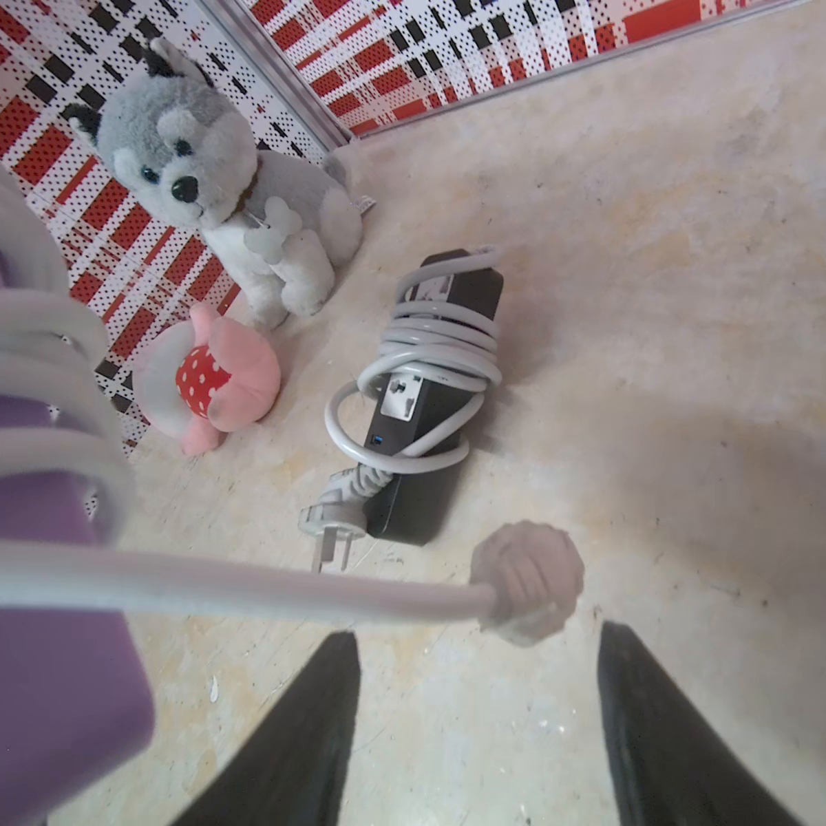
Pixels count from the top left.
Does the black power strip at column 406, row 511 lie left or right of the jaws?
Confirmed: left.
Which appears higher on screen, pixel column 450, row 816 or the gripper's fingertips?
The gripper's fingertips are higher in the image.
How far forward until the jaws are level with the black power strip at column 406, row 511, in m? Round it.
Approx. 0.14 meters.
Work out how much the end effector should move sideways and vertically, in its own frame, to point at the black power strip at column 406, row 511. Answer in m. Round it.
Go 0.04 meters left and 0.07 meters down.
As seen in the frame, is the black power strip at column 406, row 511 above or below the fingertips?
In the frame, the black power strip at column 406, row 511 is above the fingertips.
